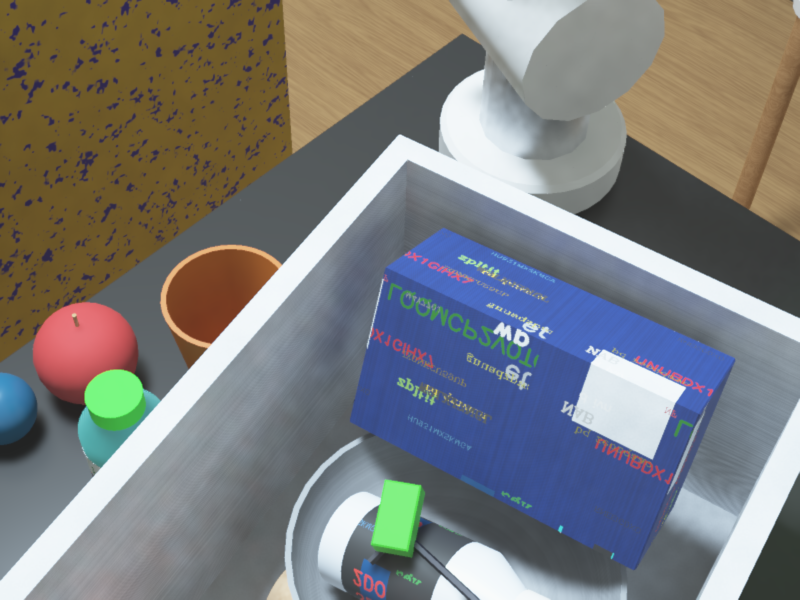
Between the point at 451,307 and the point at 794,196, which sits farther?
the point at 794,196

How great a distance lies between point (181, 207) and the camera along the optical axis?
1.217 meters

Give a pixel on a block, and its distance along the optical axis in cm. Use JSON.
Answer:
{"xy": [398, 518], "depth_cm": 57.1}

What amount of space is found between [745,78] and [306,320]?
5.159 feet

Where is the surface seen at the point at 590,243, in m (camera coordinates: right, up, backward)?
(0.097, 0.029, -0.617)

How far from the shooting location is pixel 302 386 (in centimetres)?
66.5

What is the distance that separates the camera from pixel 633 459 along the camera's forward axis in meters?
0.570

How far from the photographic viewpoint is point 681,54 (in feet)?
6.735

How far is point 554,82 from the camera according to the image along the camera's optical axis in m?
0.753

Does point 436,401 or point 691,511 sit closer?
point 436,401

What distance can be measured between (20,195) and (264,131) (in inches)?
11.69

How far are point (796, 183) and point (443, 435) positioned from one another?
1.411 meters

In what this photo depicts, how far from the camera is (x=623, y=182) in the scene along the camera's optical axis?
87.7cm

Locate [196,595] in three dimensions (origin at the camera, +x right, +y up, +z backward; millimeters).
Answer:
(-112, -162, -665)

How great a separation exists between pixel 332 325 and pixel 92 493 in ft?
0.600

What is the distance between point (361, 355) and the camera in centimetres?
72.9

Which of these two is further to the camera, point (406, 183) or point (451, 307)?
point (406, 183)

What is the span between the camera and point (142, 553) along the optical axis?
1.893 ft
